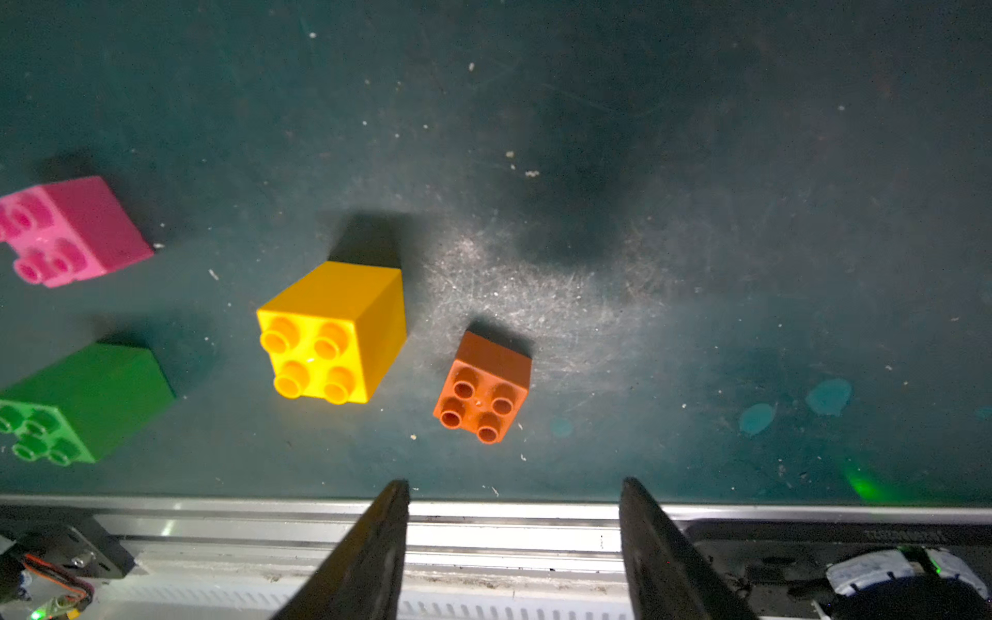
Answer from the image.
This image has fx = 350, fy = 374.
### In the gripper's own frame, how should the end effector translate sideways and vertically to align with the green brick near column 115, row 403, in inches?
7.0 inches to the left; 0.8 inches down.

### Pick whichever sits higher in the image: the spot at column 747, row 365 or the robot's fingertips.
The spot at column 747, row 365.

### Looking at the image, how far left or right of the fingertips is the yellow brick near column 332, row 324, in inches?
2.1 inches to the left.

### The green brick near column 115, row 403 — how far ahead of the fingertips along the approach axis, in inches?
2.3 inches.

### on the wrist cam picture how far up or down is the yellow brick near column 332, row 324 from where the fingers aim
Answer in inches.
1.4 inches up.

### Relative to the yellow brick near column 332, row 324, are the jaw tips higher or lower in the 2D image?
Lower.

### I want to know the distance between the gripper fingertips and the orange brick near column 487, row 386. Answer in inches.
1.8 inches.

